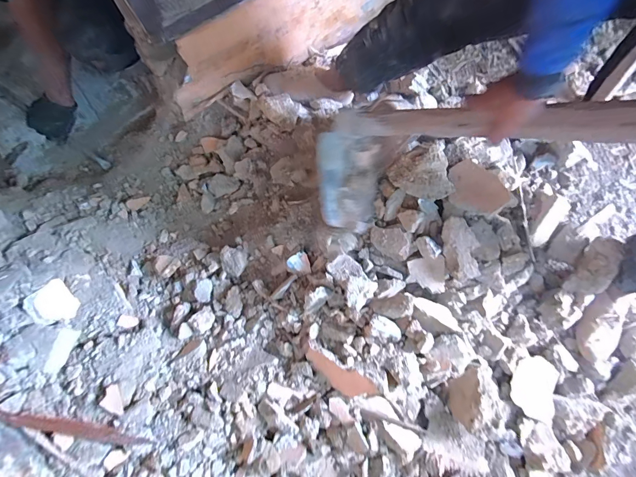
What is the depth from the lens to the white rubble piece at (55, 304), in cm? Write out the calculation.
Edges: (33, 319), (71, 292)
True size parallel to the image plane ≈ 10.9 cm
Size in pixels = √((71 - 33)² + (319 - 292)²) = 47 px
Focal length ≈ 350 px
Depth = focal length · true size / size in pixels = 350 · 10.9 / 47 = 81.2 cm
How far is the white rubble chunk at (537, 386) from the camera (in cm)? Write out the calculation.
Edges: (537, 355), (537, 420)
True size parallel to the image plane ≈ 16.3 cm
Size in pixels = 420 - 355 = 65 px
Depth = focal length · true size / size in pixels = 350 · 16.3 / 65 = 87.8 cm
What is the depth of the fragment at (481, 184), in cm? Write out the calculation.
Edges: (448, 196), (513, 196)
True size parallel to the image plane ≈ 13.8 cm
Size in pixels = 513 - 448 = 65 px
Depth = focal length · true size / size in pixels = 350 · 13.8 / 65 = 74.3 cm
